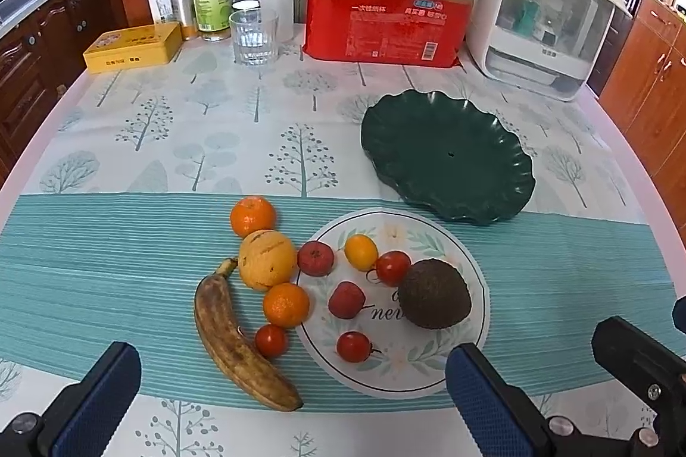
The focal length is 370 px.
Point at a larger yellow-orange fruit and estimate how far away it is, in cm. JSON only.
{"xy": [267, 259], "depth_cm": 30.7}
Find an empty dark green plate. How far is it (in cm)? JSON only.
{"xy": [445, 154], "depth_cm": 43.6}
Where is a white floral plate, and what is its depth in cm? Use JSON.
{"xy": [410, 357], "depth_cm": 30.4}
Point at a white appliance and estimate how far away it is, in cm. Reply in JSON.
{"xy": [540, 17], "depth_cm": 44.5}
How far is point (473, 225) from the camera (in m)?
0.384
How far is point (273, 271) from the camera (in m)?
0.308
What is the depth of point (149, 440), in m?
0.262
